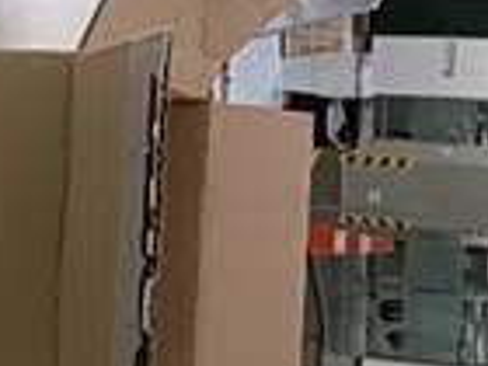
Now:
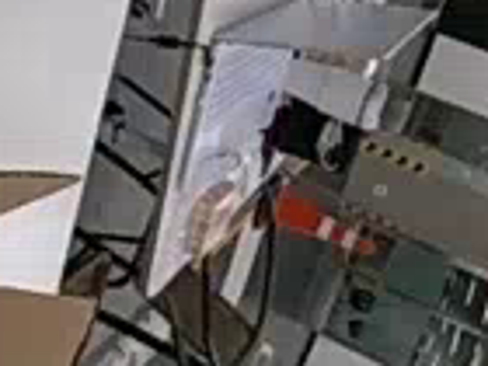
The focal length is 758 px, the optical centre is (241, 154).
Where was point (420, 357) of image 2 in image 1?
[465, 345]
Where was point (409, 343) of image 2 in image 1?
[451, 336]
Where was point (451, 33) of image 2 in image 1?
[384, 31]
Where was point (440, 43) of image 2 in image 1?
[379, 44]
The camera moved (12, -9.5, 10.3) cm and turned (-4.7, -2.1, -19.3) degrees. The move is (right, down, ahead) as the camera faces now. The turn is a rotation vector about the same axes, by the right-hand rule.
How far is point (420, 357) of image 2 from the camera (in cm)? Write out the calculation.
Same point in image 1: (465, 345)
Lens distortion: small
With the camera's turn undone = (465, 345) rotated by (4.7, 2.1, 19.3) degrees = (425, 349)
Parallax in y = 349 - 357 = -8 px, too small to triangulate
Depth by eye ≈ 1046.6 cm
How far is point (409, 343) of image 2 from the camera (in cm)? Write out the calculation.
Same point in image 1: (451, 336)
Lens distortion: small
With the camera's turn undone = (451, 336) rotated by (4.7, 2.1, 19.3) degrees = (415, 337)
Parallax in x = 415 - 409 = 6 px, too small to triangulate
Depth by eye ≈ 1048.3 cm
